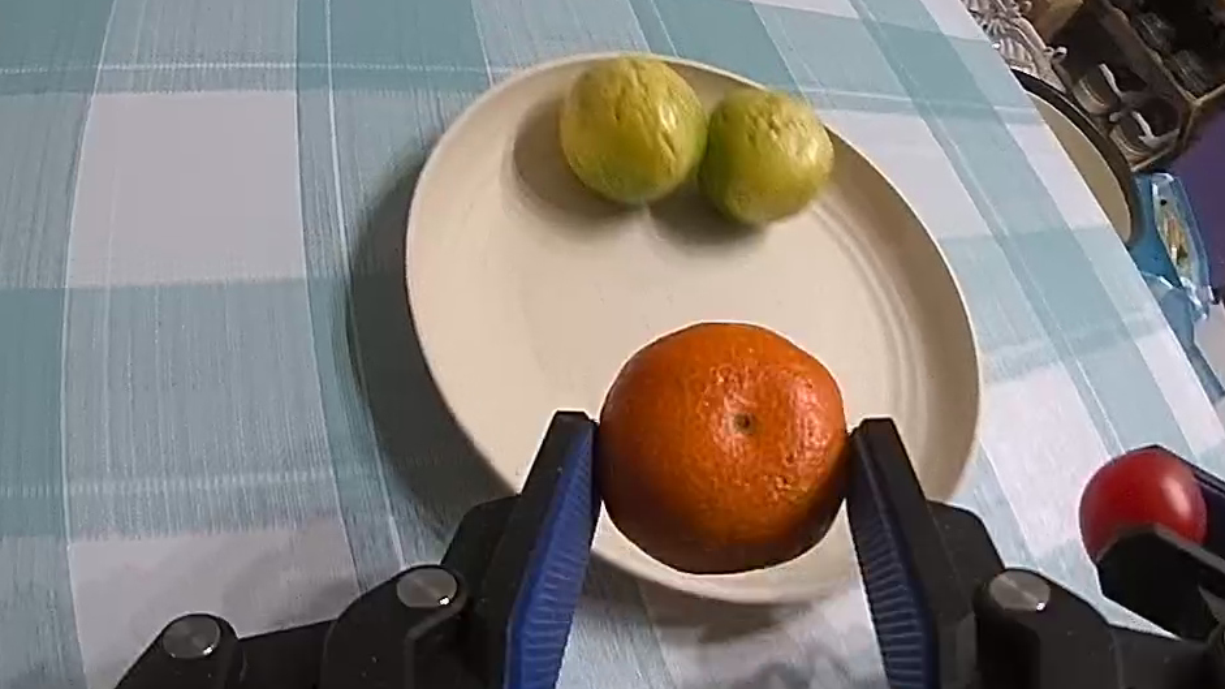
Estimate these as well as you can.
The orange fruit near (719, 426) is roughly 4 centimetres across.
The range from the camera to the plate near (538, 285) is 24 centimetres.
